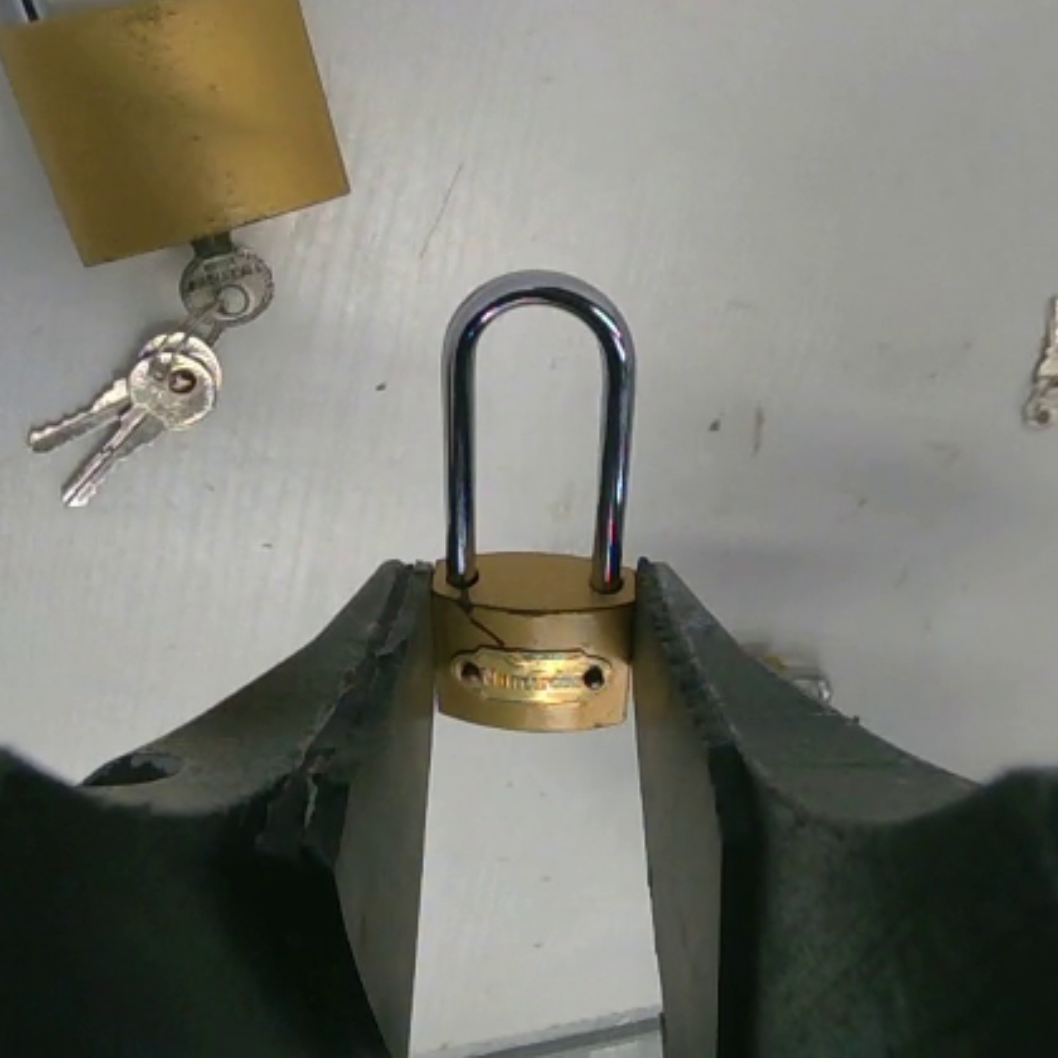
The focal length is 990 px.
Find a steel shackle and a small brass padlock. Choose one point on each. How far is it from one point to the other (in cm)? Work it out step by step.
Steel shackle: pixel (532, 288), depth ≈ 11.6 cm
Small brass padlock: pixel (532, 628), depth ≈ 14.1 cm
Difference in the image plane ≈ 4.4 cm
Depth difference = 14.1 - 11.6 = 2.5 cm
Total distance = sqrt(difference in the image plane^2 + depth difference^2) = sqrt(4.4^2 + 2.5^2) = 5.1 cm
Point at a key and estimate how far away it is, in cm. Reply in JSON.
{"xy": [175, 401], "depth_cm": 22.1}
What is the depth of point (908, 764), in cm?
7.6
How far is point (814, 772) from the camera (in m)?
0.073
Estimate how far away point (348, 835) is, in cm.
8.3
